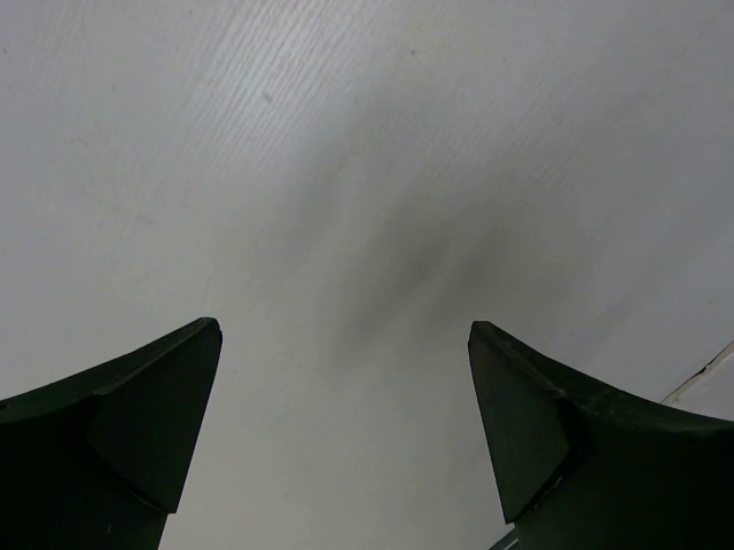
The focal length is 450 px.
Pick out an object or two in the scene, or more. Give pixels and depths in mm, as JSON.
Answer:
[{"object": "white tabletop", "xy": [344, 172], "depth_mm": 283}]

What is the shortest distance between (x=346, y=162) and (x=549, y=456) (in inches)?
8.97

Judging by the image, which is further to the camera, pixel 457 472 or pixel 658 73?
pixel 457 472

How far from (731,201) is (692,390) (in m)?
0.137

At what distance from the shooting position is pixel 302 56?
0.855ft

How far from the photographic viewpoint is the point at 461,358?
32.7 centimetres

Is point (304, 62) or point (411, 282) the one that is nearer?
point (304, 62)

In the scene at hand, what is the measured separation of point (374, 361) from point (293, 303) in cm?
7.4

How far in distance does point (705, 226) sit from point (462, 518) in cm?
29.1

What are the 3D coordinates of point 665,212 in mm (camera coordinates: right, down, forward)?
(193, -42, 280)

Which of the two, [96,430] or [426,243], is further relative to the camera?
[426,243]

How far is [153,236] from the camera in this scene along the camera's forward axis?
0.307m

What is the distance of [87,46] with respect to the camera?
266mm

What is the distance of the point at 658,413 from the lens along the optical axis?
0.073 m

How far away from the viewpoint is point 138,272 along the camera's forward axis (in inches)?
12.51

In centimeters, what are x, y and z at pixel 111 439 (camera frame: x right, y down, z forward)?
(-4.9, 3.2, 8.9)

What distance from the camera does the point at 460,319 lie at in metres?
0.315

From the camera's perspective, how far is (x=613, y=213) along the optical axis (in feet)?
0.925
